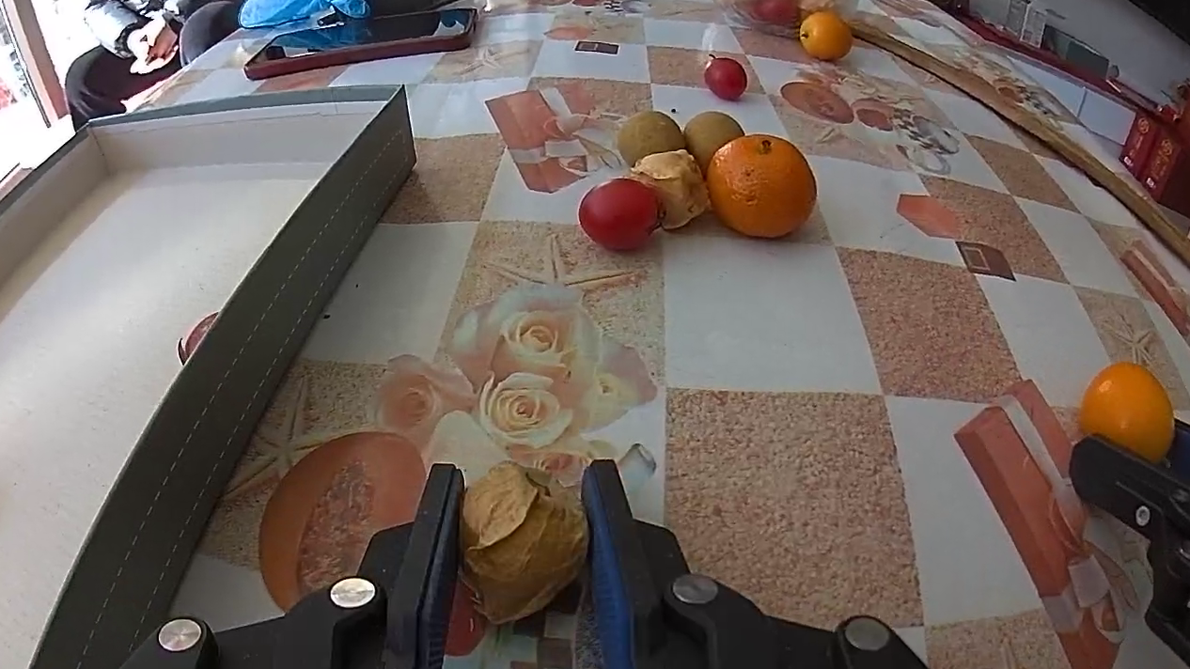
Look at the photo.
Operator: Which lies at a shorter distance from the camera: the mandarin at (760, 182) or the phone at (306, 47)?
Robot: The mandarin
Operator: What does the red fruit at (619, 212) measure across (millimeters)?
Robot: 23 millimeters
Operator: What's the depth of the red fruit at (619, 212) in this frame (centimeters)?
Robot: 17.3 centimeters
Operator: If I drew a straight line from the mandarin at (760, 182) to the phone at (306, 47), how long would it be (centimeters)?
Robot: 32.9 centimeters
